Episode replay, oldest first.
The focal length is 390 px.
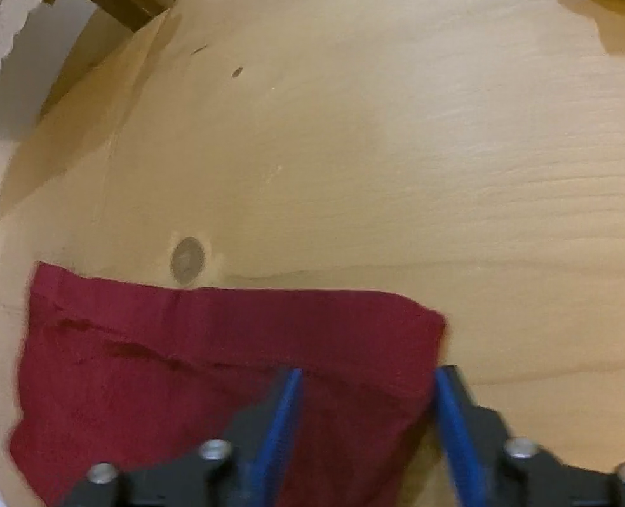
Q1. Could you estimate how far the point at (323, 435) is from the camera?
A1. approximately 12.7 centimeters

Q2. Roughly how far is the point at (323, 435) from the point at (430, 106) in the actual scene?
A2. approximately 13.2 centimeters

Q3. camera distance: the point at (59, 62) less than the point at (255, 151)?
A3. no

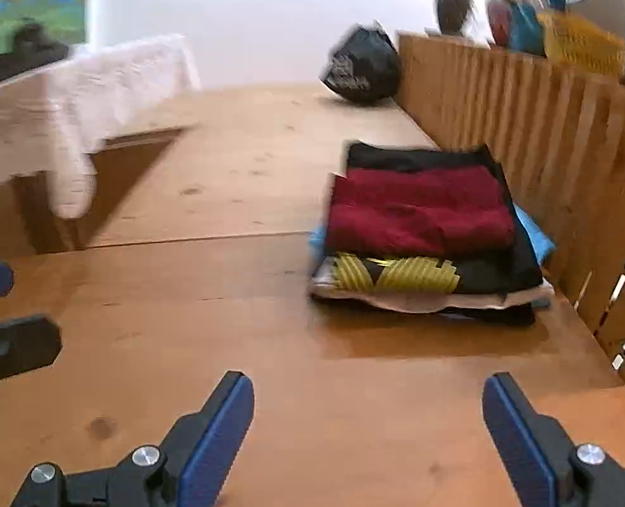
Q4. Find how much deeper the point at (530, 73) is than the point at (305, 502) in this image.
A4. approximately 20.1 centimeters

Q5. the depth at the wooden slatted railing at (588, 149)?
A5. approximately 34.9 centimeters

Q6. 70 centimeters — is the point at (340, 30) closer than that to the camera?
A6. no

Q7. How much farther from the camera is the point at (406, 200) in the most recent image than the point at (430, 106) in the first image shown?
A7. 30.6 centimeters

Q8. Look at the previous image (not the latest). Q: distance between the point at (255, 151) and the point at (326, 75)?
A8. approximately 5.2 centimeters

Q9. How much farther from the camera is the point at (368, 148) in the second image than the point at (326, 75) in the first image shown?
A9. 33.6 centimeters

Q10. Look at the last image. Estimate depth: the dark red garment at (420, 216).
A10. approximately 42.6 centimeters

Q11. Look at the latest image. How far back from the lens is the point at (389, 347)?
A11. approximately 38.1 centimeters

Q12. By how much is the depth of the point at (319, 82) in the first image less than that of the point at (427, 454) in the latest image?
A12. 9.6 centimeters

